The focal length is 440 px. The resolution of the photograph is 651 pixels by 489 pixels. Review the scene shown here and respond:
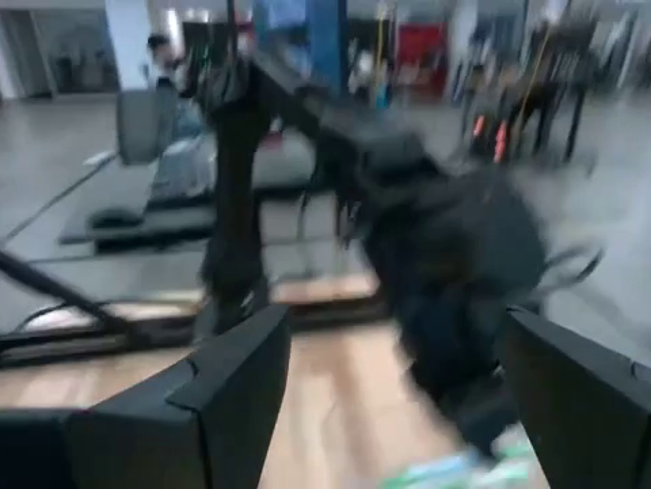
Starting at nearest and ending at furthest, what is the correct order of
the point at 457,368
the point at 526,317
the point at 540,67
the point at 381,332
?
the point at 526,317 → the point at 457,368 → the point at 381,332 → the point at 540,67

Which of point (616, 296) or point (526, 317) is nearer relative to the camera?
point (526, 317)

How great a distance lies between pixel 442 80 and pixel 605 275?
3.648m

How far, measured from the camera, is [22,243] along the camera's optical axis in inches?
118.75

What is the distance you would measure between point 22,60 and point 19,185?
243.5 centimetres

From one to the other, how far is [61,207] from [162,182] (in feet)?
9.082

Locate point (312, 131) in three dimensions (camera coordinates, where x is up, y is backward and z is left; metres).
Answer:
(0.092, -0.362, 0.010)

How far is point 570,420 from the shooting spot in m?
0.073

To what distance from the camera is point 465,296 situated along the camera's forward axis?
28.9cm

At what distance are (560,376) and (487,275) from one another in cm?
17.2

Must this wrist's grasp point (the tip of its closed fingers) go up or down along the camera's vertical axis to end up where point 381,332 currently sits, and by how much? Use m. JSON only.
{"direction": "down", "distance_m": 0.128}

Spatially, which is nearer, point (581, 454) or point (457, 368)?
point (581, 454)

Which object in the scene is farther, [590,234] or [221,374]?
[590,234]

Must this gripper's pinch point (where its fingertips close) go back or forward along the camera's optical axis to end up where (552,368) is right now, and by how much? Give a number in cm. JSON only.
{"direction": "back", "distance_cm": 3.0}

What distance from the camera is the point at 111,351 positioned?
698 mm

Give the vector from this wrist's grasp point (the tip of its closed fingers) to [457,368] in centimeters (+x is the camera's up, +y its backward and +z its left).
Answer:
(-6.9, -19.8, -7.6)

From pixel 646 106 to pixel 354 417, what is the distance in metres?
6.663

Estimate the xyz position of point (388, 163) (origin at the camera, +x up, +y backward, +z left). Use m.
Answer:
(0.056, -0.306, -0.044)

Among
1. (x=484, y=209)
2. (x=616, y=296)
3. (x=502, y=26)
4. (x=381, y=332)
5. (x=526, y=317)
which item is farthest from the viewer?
(x=502, y=26)

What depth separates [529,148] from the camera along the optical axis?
468.9 centimetres

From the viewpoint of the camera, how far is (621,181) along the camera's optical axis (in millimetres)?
4139

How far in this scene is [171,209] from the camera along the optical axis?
3.644ft

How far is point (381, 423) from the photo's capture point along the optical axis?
55.8 cm

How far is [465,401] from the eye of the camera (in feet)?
0.877

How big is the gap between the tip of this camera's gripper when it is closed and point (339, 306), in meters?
0.684

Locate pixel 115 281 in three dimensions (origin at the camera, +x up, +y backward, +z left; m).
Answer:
(-0.212, -2.585, 1.188)

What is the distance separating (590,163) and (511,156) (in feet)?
2.817
